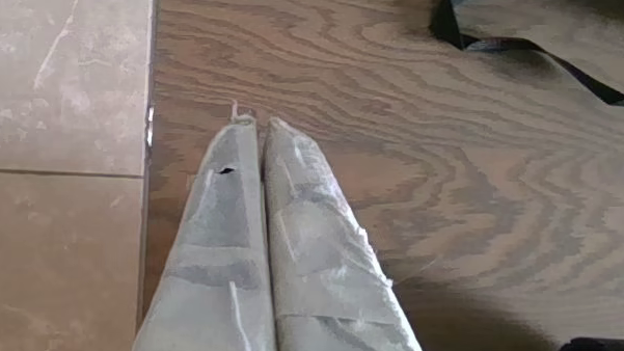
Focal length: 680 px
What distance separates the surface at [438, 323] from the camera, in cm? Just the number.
62.8
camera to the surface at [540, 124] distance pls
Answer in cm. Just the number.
64.9
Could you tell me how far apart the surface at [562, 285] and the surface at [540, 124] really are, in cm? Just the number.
14.7
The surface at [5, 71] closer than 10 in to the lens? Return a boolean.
false
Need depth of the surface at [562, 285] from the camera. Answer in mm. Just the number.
648
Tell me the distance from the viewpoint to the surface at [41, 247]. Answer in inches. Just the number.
22.3
